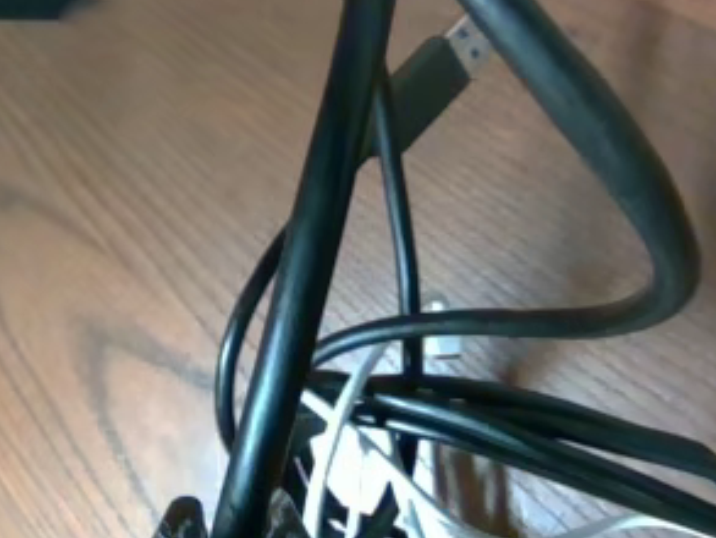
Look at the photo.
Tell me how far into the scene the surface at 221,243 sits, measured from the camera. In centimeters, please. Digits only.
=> 31.4
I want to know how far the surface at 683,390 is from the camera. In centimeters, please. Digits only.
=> 24.1
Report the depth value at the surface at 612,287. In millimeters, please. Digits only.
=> 251
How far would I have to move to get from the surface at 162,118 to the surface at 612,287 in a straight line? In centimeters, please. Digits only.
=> 18.9
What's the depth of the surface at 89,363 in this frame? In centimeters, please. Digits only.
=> 34.0
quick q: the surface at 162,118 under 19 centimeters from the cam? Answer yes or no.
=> No
